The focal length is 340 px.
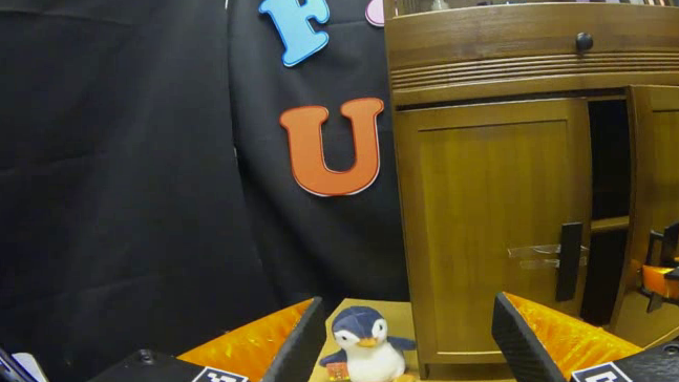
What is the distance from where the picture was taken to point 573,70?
34.2cm

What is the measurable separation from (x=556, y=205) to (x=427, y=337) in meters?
0.345

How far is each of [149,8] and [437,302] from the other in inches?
42.23

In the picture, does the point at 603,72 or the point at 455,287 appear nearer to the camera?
the point at 603,72

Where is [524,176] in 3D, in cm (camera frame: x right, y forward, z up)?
(24.9, 40.6, 1.8)

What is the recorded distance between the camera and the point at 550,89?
361 millimetres

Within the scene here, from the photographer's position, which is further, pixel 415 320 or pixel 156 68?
pixel 156 68

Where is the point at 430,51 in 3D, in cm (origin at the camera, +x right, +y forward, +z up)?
(12.1, 41.6, 21.9)

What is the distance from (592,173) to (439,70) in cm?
27.8

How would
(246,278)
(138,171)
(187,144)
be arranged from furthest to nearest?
(246,278) → (187,144) → (138,171)

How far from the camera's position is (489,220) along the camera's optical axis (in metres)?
0.440

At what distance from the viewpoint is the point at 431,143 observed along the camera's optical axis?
44.3 centimetres

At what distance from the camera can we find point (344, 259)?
1.039 meters

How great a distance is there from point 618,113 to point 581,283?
11.91 inches

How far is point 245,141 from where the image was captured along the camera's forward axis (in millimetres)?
1036

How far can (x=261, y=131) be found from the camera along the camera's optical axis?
1.018m

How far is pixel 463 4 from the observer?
71.1cm

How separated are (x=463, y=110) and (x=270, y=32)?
854 mm

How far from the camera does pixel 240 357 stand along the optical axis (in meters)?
0.104

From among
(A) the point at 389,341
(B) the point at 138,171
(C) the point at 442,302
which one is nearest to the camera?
(C) the point at 442,302

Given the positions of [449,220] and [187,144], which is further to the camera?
[187,144]

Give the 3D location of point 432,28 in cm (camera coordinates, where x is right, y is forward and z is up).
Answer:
(12.4, 41.0, 26.0)

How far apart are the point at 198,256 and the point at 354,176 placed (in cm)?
52.5
